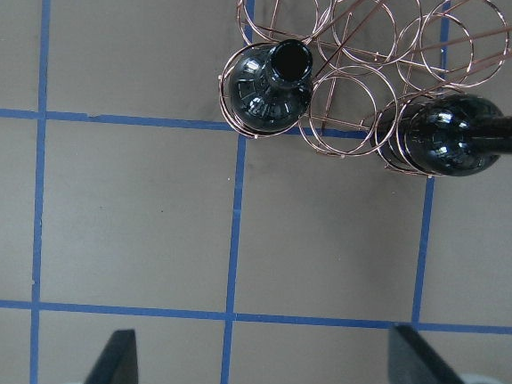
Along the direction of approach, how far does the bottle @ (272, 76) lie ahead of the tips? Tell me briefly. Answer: 0.108 meters from the fingertips.
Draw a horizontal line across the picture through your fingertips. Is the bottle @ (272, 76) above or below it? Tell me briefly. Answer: In the picture, the bottle @ (272, 76) is above the fingertips.
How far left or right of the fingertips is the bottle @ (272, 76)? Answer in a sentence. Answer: I'd say 0.014 meters to the right.
